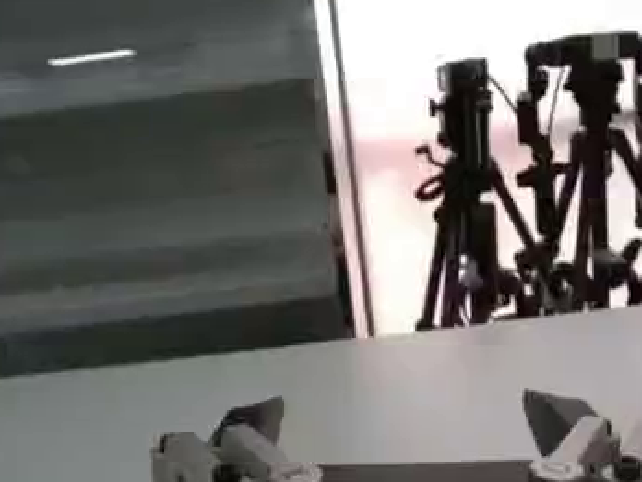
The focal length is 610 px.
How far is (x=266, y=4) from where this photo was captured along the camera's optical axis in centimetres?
136.5

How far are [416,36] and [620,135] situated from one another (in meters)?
0.524

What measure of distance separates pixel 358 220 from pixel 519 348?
2.989 ft

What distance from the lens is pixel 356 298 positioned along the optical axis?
54.72 inches

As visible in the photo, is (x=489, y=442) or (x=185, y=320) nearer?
(x=489, y=442)

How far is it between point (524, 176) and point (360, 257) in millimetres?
432

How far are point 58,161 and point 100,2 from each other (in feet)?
1.156

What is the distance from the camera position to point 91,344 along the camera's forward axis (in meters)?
1.473

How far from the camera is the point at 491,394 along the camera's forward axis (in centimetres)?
42.7

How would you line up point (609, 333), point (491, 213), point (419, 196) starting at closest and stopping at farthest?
point (609, 333)
point (491, 213)
point (419, 196)

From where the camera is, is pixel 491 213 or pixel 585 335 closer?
pixel 585 335

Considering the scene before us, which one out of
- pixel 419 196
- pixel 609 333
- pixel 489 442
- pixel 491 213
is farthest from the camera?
pixel 419 196

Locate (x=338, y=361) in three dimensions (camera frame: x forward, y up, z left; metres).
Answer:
(0.534, -0.105, -0.016)

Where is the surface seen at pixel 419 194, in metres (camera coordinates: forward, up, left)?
(1.332, 0.100, -0.218)

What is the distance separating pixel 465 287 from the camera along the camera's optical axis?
109.7 centimetres

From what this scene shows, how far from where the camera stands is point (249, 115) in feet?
4.513

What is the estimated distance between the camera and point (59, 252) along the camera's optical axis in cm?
147.4

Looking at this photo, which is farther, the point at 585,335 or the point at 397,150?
the point at 397,150

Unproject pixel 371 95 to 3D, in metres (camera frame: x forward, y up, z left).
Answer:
(1.400, 0.327, -0.118)

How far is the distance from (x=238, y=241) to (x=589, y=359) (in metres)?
1.027

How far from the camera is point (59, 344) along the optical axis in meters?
1.482

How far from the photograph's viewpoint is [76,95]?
1023 mm

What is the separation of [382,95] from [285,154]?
25.9 cm
